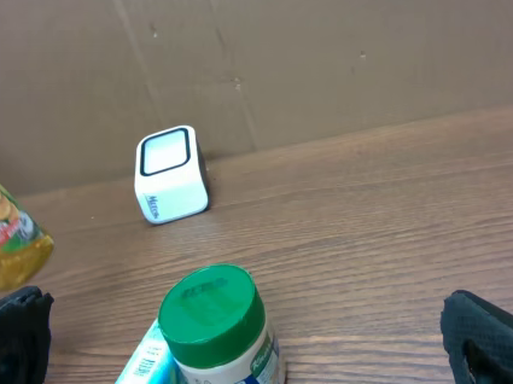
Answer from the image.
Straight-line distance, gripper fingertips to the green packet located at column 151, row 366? 20.6 cm
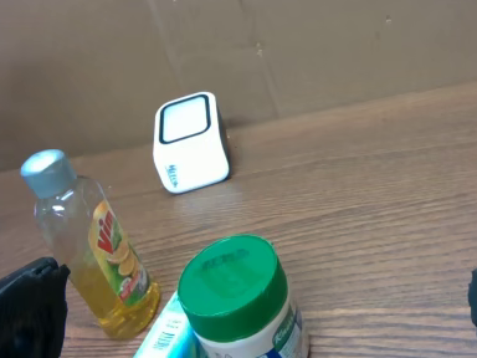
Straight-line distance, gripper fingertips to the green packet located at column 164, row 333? 21.0 cm
